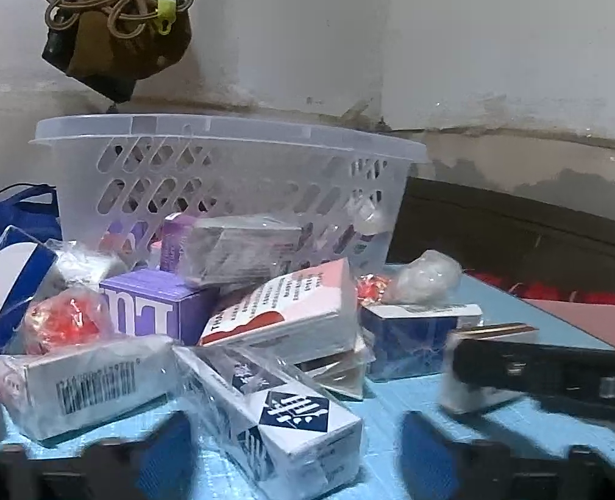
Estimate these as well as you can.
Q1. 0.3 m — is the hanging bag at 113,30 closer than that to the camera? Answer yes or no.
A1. No

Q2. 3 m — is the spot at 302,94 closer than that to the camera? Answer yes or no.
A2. Yes

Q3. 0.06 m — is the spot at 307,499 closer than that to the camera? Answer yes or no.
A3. No

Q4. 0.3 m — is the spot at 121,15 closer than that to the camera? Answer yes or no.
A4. No

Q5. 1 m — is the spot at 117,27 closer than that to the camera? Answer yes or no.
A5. Yes

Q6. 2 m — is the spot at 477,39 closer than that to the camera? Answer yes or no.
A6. Yes

